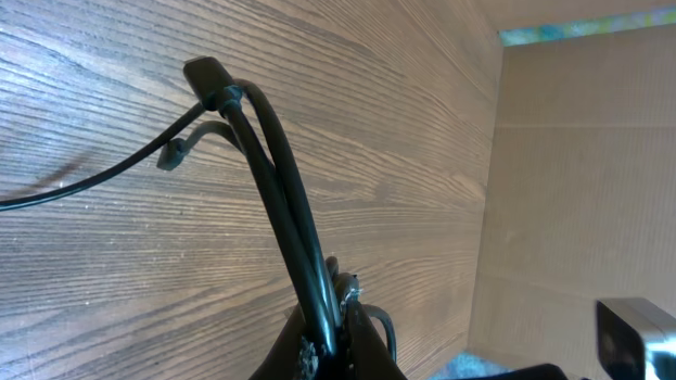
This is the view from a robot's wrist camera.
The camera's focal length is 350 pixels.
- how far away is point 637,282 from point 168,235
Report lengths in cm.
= 89.1
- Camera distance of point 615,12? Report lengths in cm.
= 74.6
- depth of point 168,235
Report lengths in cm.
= 27.0
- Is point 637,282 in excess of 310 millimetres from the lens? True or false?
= True
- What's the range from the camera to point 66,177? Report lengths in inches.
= 8.5
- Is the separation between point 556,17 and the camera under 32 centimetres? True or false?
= False
